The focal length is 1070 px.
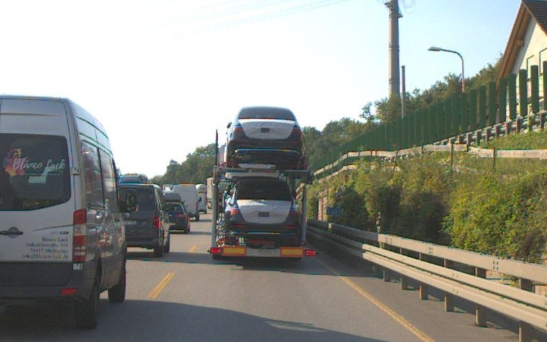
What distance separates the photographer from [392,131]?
3904 centimetres

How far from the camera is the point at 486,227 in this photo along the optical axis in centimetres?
1910

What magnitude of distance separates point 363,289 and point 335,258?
10.6 m

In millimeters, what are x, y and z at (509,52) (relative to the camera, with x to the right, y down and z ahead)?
(13741, -6571, 62384)

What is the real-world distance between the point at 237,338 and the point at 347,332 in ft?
4.85

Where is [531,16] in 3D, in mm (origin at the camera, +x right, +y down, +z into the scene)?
(13962, -7973, 57952)

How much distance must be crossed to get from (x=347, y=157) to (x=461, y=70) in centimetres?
1244

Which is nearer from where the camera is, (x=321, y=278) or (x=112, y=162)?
(x=112, y=162)

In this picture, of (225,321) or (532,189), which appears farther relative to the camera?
(532,189)

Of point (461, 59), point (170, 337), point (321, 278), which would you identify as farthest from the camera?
point (461, 59)

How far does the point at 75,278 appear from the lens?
11185 mm

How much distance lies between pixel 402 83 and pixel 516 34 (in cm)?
1442

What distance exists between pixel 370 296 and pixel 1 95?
8.82 m

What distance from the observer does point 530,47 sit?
6041cm

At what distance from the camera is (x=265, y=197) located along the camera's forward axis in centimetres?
2535

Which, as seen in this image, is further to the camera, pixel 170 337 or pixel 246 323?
pixel 246 323

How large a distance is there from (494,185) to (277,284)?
15.0 ft

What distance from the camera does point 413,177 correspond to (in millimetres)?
26097

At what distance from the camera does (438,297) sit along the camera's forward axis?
1830 centimetres

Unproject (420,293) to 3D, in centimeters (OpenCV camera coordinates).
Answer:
(263, 209, 1901)

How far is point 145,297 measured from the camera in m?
17.5

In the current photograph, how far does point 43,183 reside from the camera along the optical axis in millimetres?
11173

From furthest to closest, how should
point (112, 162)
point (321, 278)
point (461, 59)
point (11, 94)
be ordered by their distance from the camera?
point (461, 59)
point (321, 278)
point (112, 162)
point (11, 94)
